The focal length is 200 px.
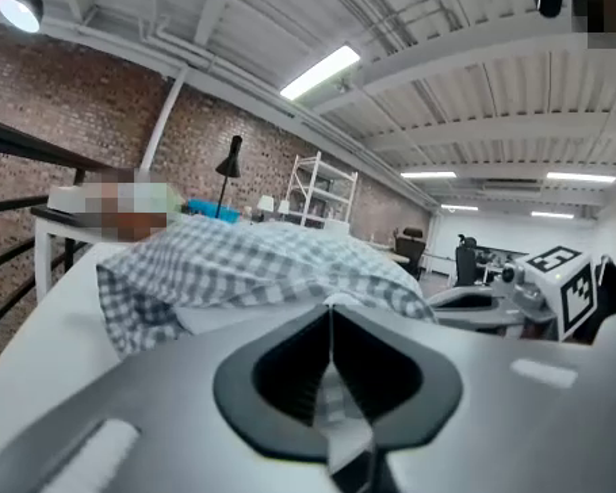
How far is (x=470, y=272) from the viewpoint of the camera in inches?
89.97

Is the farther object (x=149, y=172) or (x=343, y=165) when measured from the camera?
(x=343, y=165)

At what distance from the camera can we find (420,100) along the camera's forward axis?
7.053 feet

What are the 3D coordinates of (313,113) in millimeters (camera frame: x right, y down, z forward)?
(59, -2040, 2715)

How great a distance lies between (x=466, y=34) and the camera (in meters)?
0.860

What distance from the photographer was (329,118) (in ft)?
10.925

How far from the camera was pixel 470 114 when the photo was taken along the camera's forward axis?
6.610 ft

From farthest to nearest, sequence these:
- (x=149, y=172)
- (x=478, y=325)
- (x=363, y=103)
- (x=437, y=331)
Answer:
1. (x=363, y=103)
2. (x=149, y=172)
3. (x=478, y=325)
4. (x=437, y=331)

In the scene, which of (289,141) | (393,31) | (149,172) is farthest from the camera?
(289,141)

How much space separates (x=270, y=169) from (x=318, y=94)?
142.4cm

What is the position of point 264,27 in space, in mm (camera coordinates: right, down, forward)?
(-563, -2426, 1495)

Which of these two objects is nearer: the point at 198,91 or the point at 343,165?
the point at 198,91

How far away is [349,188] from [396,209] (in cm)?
198.6

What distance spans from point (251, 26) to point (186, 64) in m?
1.057

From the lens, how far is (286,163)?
10.592 feet

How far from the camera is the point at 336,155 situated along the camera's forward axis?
12.303 ft

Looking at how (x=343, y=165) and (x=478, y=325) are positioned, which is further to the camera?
(x=343, y=165)

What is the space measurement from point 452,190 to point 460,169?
82.1 centimetres

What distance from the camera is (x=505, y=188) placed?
3411 millimetres

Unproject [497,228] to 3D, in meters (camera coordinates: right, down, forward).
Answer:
(4.741, -0.238, 3.970)

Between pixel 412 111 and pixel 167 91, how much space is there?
11.808 ft

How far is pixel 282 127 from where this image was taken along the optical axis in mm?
2993

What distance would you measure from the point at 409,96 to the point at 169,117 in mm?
3326
